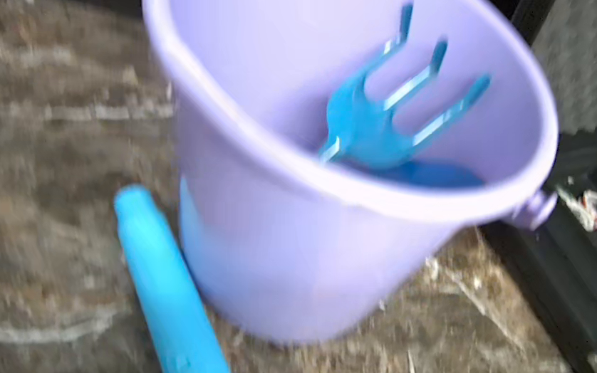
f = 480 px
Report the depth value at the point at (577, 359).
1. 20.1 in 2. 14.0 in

2

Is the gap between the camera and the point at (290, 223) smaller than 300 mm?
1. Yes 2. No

1

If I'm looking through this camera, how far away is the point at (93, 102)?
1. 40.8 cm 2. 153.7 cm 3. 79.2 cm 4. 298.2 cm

1

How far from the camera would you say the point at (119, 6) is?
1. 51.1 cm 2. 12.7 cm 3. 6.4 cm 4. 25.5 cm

1

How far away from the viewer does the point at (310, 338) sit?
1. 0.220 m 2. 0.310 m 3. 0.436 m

2

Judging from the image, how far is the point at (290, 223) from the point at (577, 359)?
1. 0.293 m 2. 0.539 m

1

